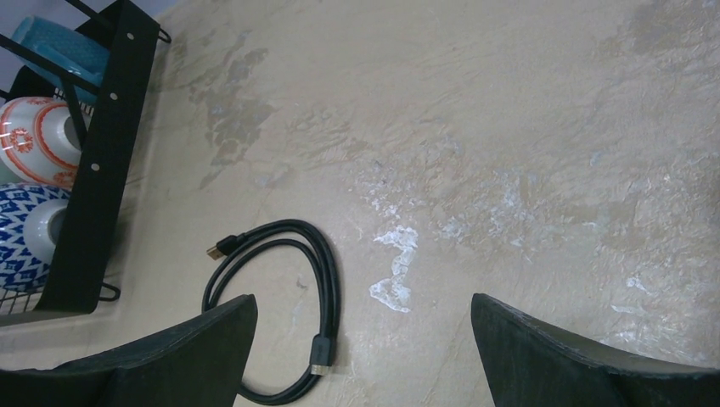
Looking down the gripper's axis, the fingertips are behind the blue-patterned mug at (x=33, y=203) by 18.8 cm.
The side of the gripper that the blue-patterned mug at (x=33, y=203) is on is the left.
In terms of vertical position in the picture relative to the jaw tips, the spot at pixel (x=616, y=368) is further down.
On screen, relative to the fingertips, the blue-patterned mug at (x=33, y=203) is higher.
